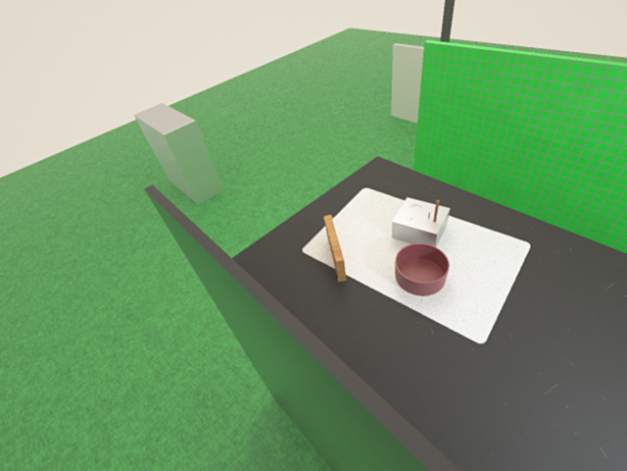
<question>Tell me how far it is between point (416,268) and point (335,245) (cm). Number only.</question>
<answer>22</answer>
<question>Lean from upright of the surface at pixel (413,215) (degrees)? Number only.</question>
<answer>87</answer>
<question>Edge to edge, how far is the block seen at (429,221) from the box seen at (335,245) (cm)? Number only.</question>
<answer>16</answer>
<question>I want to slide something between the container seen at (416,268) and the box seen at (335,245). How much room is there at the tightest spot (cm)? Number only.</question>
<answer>12</answer>
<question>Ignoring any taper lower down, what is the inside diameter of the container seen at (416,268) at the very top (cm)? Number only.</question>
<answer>12</answer>
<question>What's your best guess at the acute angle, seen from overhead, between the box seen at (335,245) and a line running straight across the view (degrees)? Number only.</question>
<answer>82</answer>
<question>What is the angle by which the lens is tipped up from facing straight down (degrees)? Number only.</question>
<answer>46</answer>
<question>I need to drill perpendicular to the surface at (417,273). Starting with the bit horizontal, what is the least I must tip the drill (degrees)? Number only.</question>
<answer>90</answer>
